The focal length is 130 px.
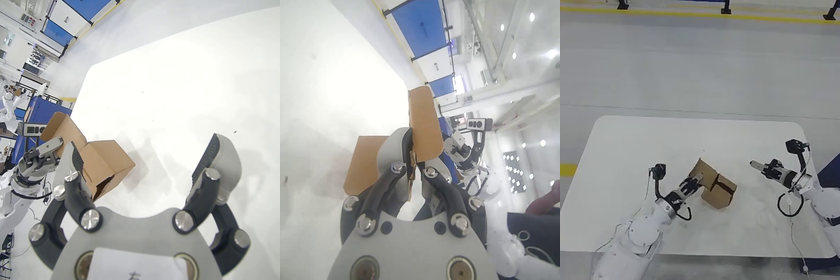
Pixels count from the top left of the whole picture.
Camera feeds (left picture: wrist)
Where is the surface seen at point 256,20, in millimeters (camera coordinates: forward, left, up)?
(214, -225, 229)

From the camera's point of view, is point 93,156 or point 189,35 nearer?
point 93,156

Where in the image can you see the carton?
(106, 158)

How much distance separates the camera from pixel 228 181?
0.074 m

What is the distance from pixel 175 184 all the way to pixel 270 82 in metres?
0.228

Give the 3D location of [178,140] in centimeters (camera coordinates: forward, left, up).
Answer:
(26.4, -8.3, -0.1)

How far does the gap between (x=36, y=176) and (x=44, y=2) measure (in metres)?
6.399

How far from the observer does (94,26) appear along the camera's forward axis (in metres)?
3.513

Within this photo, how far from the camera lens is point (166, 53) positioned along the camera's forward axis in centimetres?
34.5

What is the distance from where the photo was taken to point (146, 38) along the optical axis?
170.3cm

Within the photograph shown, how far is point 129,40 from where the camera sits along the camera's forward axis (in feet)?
6.545

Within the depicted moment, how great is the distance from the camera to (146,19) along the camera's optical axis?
6.042 feet

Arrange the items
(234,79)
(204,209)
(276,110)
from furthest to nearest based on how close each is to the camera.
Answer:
1. (234,79)
2. (276,110)
3. (204,209)

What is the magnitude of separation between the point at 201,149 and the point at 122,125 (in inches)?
9.09

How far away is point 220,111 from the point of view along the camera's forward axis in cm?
22.8

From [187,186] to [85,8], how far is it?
521.8cm

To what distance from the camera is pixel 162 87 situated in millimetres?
327
